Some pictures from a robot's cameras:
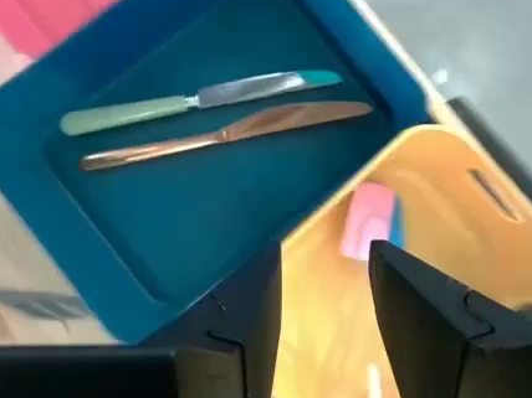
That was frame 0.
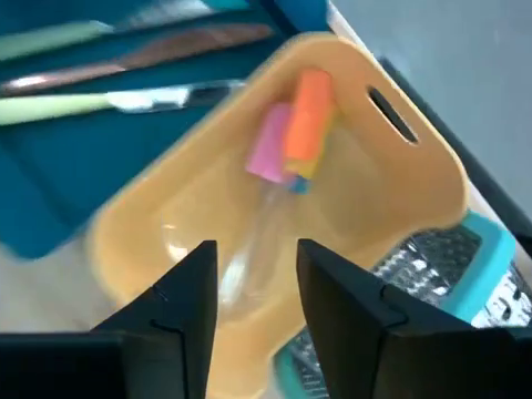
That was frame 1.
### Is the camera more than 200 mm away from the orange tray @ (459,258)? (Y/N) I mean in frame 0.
Y

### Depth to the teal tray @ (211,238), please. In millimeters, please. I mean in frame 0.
325 mm

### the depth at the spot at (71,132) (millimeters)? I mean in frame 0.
324 mm

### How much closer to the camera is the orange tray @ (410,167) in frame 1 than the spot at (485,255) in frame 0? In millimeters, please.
48 mm

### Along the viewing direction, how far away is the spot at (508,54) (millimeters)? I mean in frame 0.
1048 mm

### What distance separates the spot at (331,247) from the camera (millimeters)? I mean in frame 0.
319 mm

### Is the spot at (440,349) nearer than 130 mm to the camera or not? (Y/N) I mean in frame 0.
Y

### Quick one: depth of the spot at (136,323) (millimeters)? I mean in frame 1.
59 mm

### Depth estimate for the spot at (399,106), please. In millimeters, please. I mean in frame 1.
221 mm

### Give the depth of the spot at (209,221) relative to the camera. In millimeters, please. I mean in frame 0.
326 mm

